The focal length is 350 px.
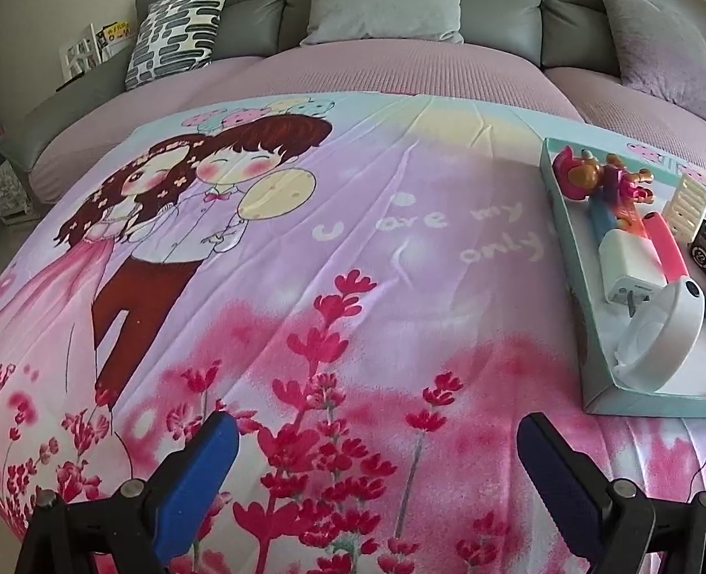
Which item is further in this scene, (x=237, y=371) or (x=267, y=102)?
(x=267, y=102)

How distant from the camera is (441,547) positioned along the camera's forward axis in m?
0.101

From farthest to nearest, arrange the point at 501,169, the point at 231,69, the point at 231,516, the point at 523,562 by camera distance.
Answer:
1. the point at 231,69
2. the point at 501,169
3. the point at 231,516
4. the point at 523,562

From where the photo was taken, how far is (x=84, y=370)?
17.3cm

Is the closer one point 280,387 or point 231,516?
point 231,516

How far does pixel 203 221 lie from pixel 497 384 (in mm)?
239

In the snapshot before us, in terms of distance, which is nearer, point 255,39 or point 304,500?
point 304,500

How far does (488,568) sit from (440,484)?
0.041 m

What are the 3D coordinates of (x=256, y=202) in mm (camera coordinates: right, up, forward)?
(-77, 68, 266)

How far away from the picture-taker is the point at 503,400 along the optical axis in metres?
0.141

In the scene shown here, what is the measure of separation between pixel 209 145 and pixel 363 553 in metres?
0.390

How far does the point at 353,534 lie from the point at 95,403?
0.165 metres

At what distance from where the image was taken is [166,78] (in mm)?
831

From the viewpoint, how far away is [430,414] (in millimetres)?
142

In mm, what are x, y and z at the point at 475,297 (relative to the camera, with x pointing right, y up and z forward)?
(68, -5, 184)

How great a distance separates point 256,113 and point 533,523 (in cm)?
47.2

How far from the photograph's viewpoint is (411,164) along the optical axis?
0.909 feet

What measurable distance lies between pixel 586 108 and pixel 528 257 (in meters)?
0.527

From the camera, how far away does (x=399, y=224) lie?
230mm

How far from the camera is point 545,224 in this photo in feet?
0.719

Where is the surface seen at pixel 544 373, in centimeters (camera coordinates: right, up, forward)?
(9.3, -4.1, 14.7)

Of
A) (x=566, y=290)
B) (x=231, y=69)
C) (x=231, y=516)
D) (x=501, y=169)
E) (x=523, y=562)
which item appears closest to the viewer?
(x=523, y=562)

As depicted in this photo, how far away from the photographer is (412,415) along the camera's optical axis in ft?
0.468
